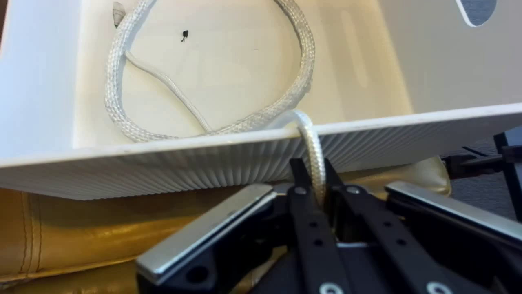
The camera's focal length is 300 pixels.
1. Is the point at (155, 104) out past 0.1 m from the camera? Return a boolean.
True
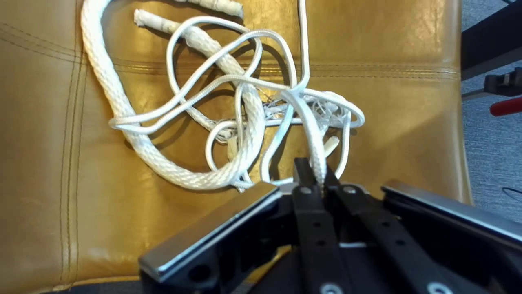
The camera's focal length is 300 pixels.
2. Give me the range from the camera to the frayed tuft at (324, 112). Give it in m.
0.298 m.
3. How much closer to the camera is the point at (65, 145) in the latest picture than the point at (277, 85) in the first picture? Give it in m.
0.076 m.
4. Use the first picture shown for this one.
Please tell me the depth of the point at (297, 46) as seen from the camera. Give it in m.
0.355 m.
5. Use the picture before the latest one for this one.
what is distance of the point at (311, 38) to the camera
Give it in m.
0.360 m.
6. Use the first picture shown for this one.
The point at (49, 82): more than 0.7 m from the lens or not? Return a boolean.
False
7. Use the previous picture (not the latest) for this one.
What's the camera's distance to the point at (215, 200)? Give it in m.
0.296 m.
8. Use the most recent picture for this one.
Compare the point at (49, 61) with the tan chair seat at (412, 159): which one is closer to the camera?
The point at (49, 61).
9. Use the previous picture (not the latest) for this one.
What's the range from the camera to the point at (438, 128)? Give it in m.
0.166 m.
